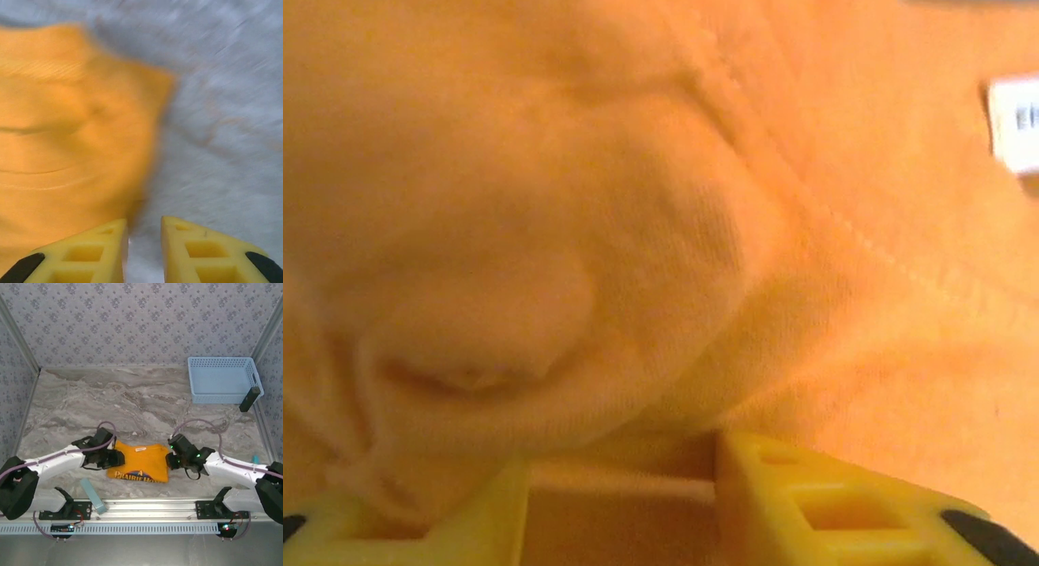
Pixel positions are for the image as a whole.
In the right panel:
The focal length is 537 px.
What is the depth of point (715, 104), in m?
0.089
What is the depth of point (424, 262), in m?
0.077
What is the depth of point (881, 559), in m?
0.057
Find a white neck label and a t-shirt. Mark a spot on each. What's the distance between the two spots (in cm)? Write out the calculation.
White neck label: pixel (1015, 122), depth ~ 11.1 cm
T-shirt: pixel (603, 206), depth ~ 8.1 cm
Difference across the image ~ 8.9 cm
Depth difference = 11.1 - 8.1 = 3.0 cm
Distance = sqrt(difference across the image**2 + depth difference**2) = sqrt(8.9**2 + 3.0**2) = 9.4 cm
